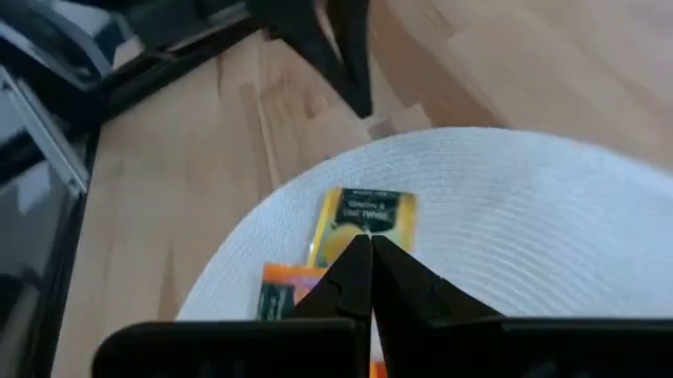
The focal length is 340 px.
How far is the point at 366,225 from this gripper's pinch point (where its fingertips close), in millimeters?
114

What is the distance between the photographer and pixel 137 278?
0.928 ft

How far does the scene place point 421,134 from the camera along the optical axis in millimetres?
242

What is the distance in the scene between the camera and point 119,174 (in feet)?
1.226

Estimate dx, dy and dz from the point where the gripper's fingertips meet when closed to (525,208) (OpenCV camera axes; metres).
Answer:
(0.093, -0.008, 0.082)

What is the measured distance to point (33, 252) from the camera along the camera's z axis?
0.352 m

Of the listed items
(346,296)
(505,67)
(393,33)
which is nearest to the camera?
(346,296)

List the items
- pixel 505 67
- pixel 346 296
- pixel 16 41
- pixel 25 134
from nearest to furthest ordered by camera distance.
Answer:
pixel 346 296, pixel 505 67, pixel 16 41, pixel 25 134

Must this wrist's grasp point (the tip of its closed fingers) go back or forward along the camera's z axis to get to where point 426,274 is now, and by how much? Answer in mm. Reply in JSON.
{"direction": "back", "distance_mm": 33}

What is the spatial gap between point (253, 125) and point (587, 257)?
0.275m

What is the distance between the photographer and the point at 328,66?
0.638 feet

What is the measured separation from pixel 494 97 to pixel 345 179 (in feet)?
0.389

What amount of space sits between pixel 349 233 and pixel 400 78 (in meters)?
0.139

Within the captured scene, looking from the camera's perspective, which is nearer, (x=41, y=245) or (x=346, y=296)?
(x=346, y=296)

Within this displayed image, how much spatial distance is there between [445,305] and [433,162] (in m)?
0.175

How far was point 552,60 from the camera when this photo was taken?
0.231 meters

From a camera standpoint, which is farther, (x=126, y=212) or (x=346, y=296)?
(x=126, y=212)

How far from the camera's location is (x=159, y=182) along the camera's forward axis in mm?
337

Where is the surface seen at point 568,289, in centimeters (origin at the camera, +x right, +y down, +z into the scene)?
(11.0, 4.9, 16.5)

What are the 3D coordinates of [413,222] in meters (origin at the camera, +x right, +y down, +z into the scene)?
(0.045, 0.020, 0.213)

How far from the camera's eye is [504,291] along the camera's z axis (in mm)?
175

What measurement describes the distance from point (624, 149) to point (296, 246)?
203 millimetres

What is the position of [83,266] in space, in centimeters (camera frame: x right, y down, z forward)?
(-24.5, 7.2, 31.9)

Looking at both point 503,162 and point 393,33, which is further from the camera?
point 393,33

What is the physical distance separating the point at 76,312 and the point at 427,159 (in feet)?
1.055

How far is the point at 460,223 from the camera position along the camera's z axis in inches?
7.92

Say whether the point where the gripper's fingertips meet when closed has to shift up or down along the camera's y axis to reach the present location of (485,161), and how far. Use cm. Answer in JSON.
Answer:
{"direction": "up", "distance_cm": 3.7}
